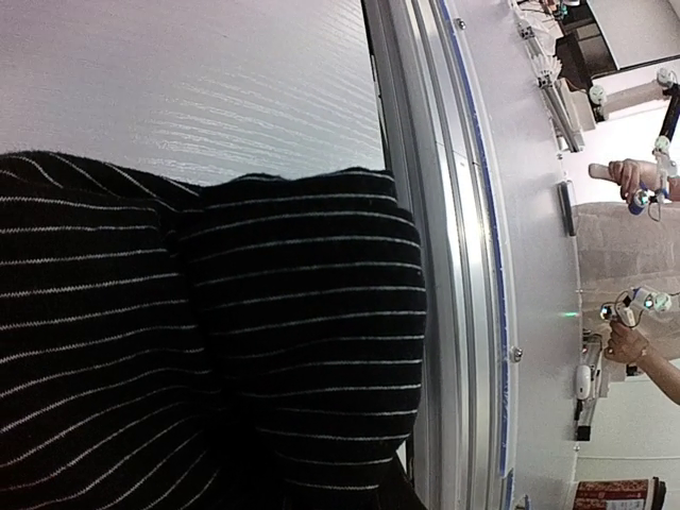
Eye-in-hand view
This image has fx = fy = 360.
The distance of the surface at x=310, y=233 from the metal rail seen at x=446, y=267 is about twelve centimetres.
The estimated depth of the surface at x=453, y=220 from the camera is seventeen centimetres.
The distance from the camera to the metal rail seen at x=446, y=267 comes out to sixteen centimetres.
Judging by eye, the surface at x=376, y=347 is six centimetres from the camera.
